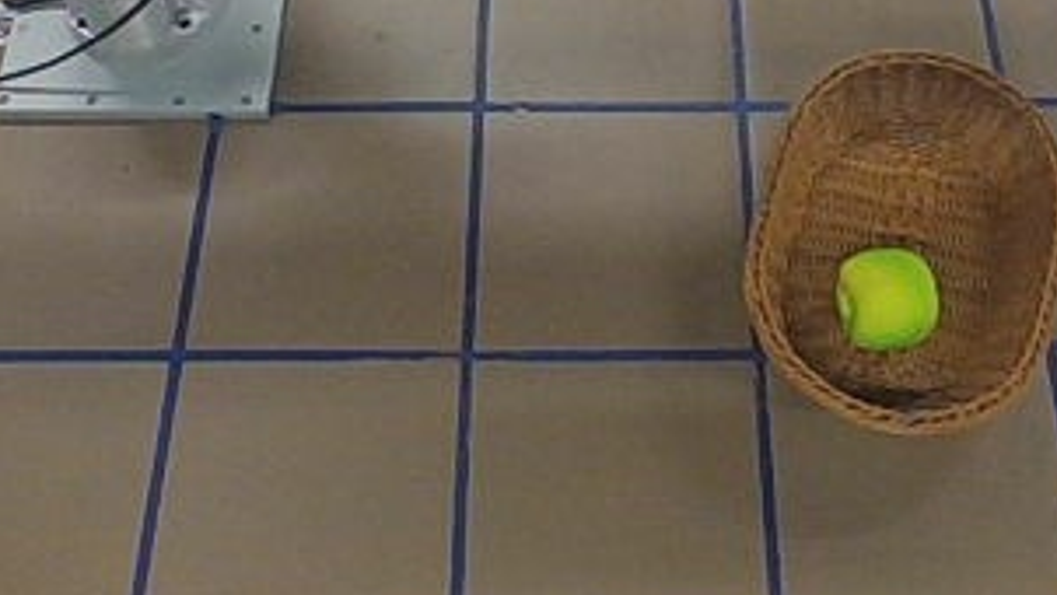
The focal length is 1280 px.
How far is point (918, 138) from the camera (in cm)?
114.7
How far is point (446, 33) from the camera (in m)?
1.224
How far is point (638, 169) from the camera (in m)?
1.151
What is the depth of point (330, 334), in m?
1.077
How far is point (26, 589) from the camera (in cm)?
97.6
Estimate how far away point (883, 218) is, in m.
1.101
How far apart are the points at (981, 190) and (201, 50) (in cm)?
72.0
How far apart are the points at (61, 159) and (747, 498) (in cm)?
67.3
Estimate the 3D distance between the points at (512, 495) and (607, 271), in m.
0.207
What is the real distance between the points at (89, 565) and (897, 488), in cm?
62.6
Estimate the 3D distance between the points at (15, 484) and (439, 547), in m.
0.340
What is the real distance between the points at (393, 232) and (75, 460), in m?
0.312
